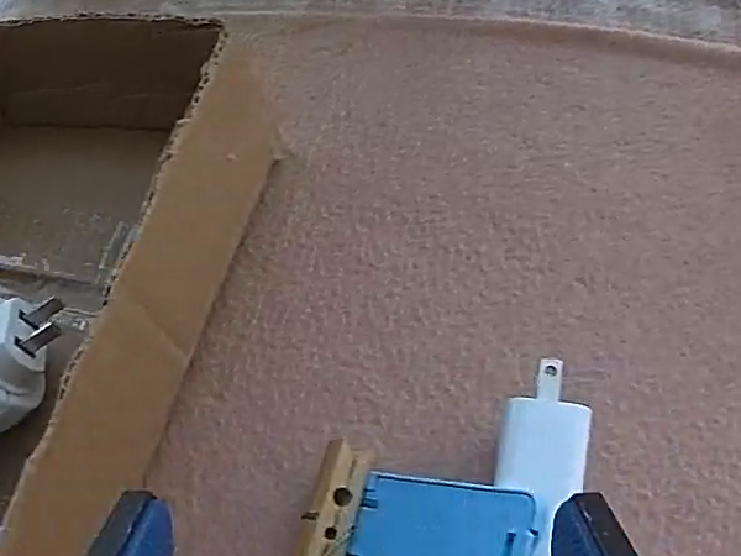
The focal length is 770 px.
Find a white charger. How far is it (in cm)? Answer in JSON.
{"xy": [547, 446], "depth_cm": 19.2}
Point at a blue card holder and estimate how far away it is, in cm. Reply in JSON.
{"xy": [436, 551], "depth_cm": 18.9}
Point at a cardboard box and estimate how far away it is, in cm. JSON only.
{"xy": [157, 341], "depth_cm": 23.5}
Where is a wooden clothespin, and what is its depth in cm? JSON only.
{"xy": [318, 539], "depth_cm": 21.0}
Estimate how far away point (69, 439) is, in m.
0.196
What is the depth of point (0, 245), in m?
0.304
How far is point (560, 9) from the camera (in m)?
0.316
